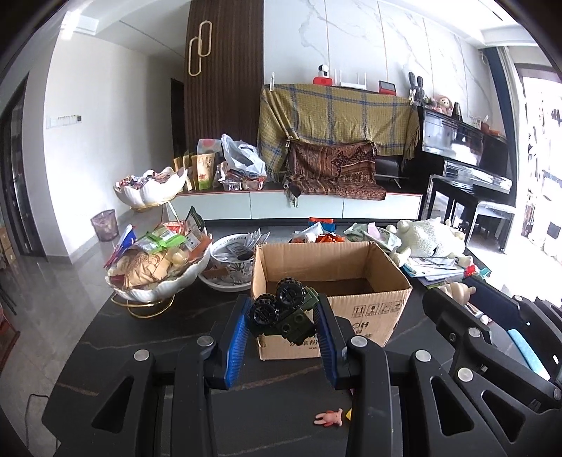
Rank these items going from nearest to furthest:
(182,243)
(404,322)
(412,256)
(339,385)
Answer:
(339,385) → (404,322) → (182,243) → (412,256)

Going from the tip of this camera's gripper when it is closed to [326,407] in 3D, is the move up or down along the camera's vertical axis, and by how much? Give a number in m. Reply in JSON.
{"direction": "down", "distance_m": 0.216}

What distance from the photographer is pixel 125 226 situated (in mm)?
2018

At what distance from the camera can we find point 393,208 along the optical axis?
4.803ft

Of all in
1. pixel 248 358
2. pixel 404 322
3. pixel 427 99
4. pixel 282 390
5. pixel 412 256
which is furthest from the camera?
pixel 427 99

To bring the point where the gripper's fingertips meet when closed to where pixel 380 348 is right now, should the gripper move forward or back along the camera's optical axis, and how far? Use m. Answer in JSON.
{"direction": "back", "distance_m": 0.059}

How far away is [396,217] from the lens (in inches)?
58.94

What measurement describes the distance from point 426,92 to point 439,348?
2155 millimetres

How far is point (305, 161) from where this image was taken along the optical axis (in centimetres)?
153.1

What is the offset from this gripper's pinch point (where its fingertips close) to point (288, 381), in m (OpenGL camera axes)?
(0.013, -0.191, -0.177)

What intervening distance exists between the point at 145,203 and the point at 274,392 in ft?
1.52

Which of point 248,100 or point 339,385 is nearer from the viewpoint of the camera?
point 339,385

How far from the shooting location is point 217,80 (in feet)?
4.45

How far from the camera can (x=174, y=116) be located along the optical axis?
10.005ft

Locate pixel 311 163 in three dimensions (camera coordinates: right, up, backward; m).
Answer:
(0.227, 0.604, -1.538)

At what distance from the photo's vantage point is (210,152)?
61.84 inches

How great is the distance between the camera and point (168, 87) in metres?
2.66

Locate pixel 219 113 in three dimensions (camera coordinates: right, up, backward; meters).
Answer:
(-0.509, 1.082, -1.504)

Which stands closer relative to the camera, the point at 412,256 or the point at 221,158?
the point at 412,256

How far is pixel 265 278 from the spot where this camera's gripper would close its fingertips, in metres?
0.28

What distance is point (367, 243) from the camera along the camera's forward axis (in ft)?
1.31

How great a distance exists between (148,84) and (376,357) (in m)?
3.78

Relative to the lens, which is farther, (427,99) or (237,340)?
(427,99)

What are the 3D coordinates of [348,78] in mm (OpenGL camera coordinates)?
(544, 1349, -1326)

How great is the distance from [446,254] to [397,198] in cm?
102.9

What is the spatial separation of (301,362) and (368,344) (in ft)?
1.03

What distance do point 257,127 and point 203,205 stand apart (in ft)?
2.51
